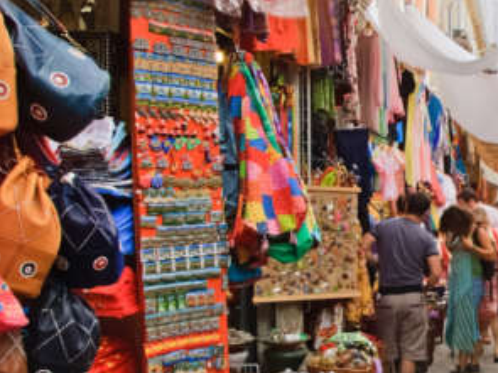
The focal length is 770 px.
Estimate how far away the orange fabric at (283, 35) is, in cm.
502.0
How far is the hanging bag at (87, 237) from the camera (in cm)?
210.4
